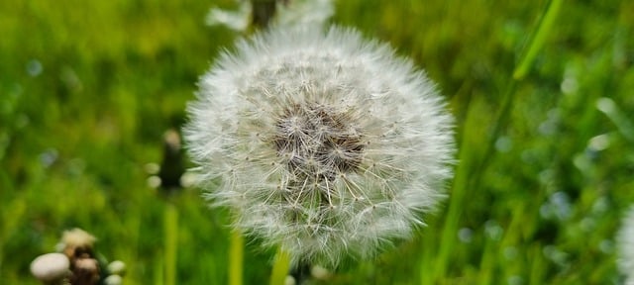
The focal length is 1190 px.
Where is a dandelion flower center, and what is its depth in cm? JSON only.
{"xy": [317, 142], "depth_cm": 20.4}
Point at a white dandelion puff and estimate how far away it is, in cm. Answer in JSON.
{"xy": [321, 142], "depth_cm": 20.5}
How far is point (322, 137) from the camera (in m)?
0.20
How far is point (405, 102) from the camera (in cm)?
21.8
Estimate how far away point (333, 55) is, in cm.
22.7
